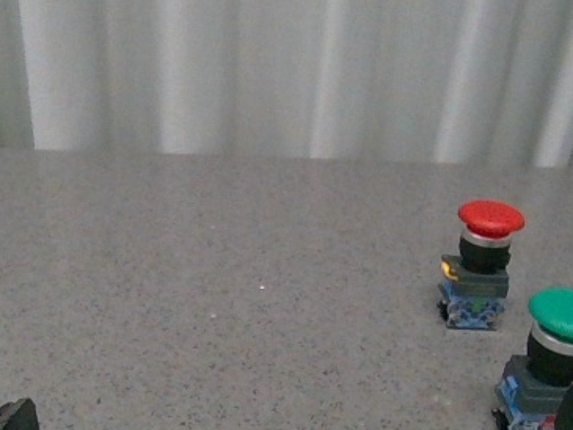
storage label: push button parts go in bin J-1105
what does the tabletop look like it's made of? it looks like speckled stone or a stone-look laminate.
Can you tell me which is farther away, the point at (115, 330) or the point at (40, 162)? The point at (40, 162), it's more distant.
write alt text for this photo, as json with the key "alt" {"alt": "two mushroom-style push buttons, one red and one green, standing on a speckled grey table in front of a pale curtain"}
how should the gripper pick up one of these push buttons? grip the base, don't press the cap
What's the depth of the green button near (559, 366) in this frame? It's roughly 285 mm from the lens.
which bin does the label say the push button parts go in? the push button parts go in bin J-1105.
